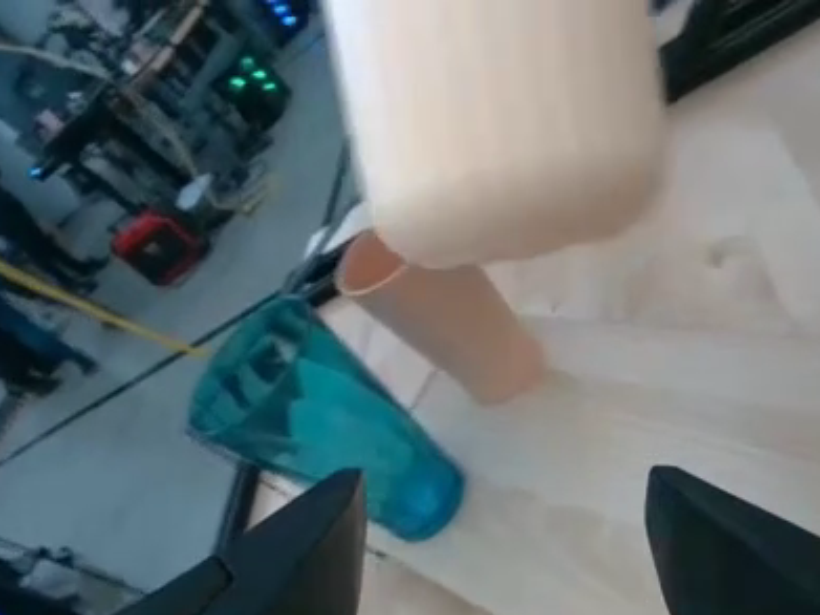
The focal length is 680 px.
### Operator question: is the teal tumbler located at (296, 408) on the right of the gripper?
no

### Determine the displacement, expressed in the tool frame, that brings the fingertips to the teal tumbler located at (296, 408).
left: 85mm / down: 69mm / forward: 212mm

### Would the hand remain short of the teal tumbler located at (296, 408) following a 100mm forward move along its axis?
yes

